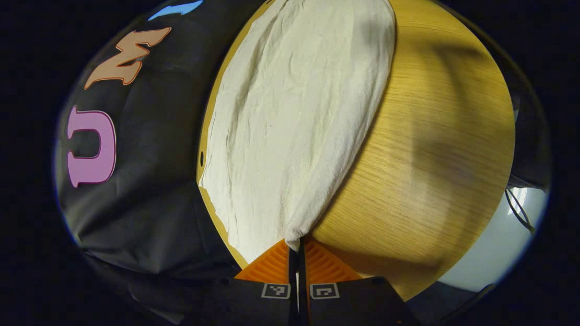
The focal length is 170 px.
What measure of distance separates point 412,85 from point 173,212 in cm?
73.6

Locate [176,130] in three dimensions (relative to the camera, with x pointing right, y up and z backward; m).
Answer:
(-0.409, 0.135, -0.493)

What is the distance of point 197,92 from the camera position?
0.50 meters

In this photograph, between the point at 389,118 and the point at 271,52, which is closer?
the point at 389,118

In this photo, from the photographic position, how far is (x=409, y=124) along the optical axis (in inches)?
2.84

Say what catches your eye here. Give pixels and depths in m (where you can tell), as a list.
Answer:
- black booth wall [144,177]
- round wooden table [426,160]: 0.066 m

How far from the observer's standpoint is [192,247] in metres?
0.52

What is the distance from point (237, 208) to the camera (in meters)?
0.24

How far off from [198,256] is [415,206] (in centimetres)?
76.7

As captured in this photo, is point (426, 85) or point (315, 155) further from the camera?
point (315, 155)

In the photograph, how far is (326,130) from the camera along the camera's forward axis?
11.6 centimetres

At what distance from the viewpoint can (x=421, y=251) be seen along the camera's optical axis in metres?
0.06

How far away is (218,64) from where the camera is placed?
1.667ft

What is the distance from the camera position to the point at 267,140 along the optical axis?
178 mm

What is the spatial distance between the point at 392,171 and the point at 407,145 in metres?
0.02

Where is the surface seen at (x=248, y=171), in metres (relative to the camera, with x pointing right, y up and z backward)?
(-0.054, -0.012, -0.211)

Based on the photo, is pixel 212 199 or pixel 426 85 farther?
pixel 212 199

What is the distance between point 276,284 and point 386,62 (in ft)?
0.52
